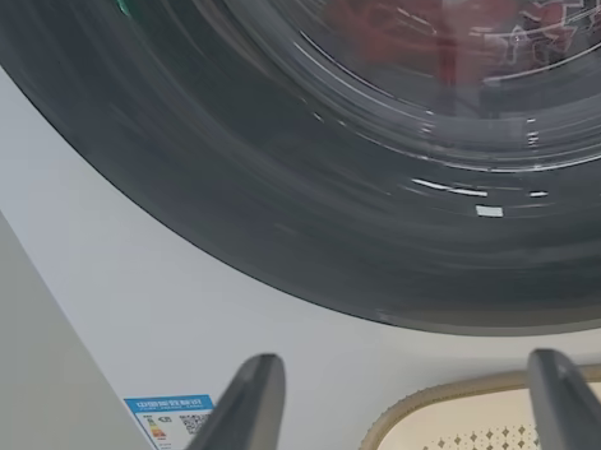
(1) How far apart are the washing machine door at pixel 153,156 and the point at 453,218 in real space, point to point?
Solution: 5.6 inches
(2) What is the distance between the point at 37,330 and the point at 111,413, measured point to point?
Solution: 7.3 inches
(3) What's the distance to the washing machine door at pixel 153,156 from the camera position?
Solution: 11.6 inches
